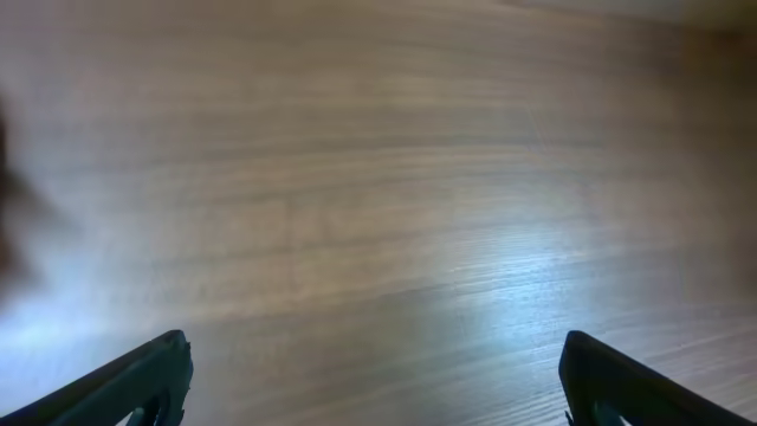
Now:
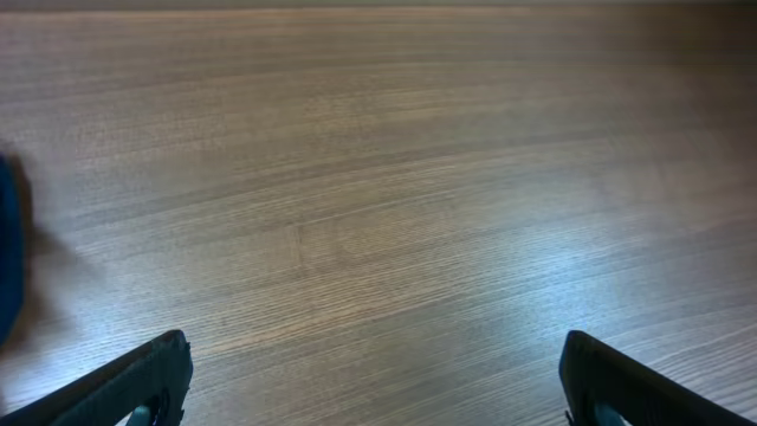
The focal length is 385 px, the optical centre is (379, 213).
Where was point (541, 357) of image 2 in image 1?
[512, 352]
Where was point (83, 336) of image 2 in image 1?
[55, 289]
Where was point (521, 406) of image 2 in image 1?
[489, 396]
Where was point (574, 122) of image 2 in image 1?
[568, 128]
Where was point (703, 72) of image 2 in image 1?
[692, 95]
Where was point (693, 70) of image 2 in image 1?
[684, 92]
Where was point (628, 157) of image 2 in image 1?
[615, 169]
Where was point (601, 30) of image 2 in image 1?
[603, 41]
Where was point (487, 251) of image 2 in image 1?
[473, 244]
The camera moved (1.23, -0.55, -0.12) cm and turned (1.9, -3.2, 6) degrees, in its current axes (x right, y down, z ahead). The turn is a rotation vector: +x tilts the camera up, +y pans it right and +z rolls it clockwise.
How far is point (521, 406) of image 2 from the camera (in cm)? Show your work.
Match in image 1: (489, 396)
Lens distortion: small
With the camera's turn undone = (489, 396) rotated by (-1.9, 3.2, -6) degrees = (535, 401)
Parallax in x = 535 - 521 = 14 px
Pixels from centre = 535 - 379 = 156 px
Depth = (focal length · move right - pixels from centre · move ahead) / parallax = (385 · 1.23 - 156 · (-0.12)) / 14 = (473.55 - (-18.72)) / 14 = 492.27 / 14 = 35.2 cm
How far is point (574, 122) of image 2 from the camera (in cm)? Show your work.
Match in image 1: (568, 128)
Lens distortion: small
With the camera's turn undone = (568, 128) rotated by (-1.9, 3.2, -6) degrees = (584, 118)
Parallax in x = 584 - 574 = 10 px
Pixels from centre = 584 - 379 = 205 px
Depth = (focal length · move right - pixels from centre · move ahead) / parallax = (385 · 1.23 - 205 · (-0.12)) / 10 = (473.55 - (-24.6)) / 10 = 498.15 / 10 = 49.8 cm
